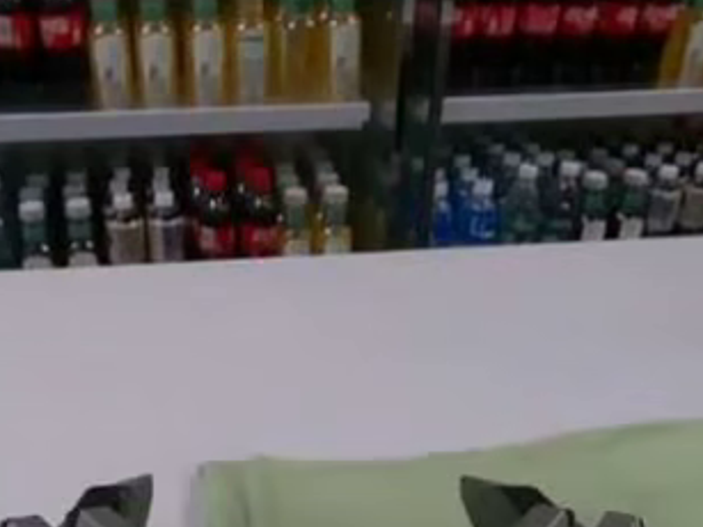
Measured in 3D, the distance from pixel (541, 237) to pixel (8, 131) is 0.95m.
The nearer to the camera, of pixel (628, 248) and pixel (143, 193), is pixel (628, 248).
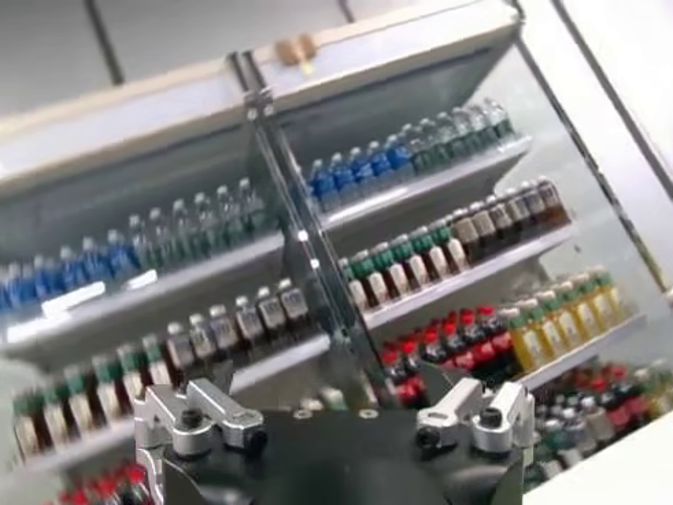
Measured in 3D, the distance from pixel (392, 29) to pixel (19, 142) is 1.22m.
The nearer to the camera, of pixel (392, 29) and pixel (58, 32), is pixel (392, 29).
